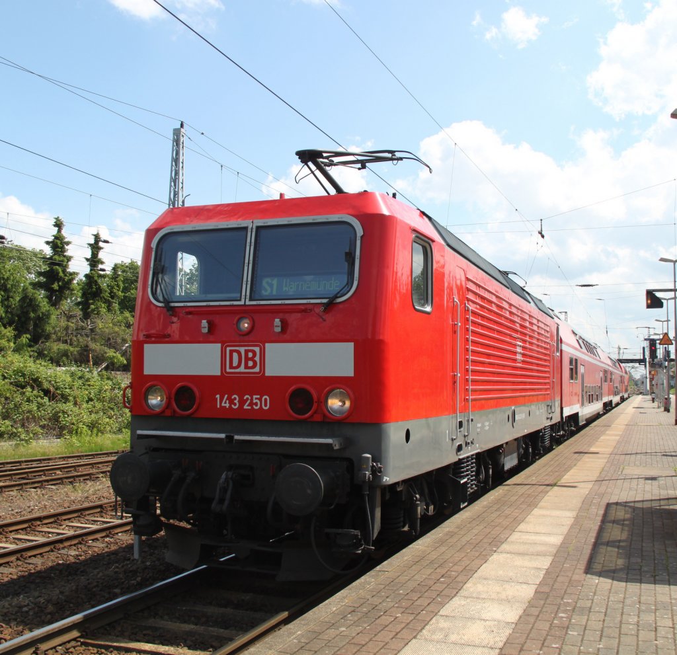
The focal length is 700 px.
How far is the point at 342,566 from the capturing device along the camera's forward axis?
5.80 metres

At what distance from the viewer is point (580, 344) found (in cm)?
2262

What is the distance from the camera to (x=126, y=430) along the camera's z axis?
72.0 ft

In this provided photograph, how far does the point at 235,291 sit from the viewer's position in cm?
608

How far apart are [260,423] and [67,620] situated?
1.99 meters

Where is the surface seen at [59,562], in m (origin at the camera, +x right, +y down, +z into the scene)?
(-2.75, 2.32, 6.87)

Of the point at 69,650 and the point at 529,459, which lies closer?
the point at 69,650

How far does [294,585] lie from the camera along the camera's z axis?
6250mm

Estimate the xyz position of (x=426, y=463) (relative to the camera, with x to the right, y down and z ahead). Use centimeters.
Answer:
(79, 123, 630)

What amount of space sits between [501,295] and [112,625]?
22.5 ft

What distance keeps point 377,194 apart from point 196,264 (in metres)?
1.78

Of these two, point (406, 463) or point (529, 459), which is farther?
point (529, 459)

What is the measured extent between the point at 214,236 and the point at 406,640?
12.4ft

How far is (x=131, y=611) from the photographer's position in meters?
5.34

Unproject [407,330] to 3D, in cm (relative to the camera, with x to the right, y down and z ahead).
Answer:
(59, 2, 592)

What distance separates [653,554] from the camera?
257 inches

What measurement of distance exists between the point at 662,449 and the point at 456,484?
1335 centimetres

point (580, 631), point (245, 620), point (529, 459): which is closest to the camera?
point (580, 631)

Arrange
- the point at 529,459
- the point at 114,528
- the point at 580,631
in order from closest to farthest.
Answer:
the point at 580,631
the point at 114,528
the point at 529,459

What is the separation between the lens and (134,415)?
20.8 feet

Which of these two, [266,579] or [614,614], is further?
[266,579]

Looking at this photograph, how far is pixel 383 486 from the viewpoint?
18.6 feet

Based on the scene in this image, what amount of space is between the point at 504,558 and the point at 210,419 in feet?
9.44
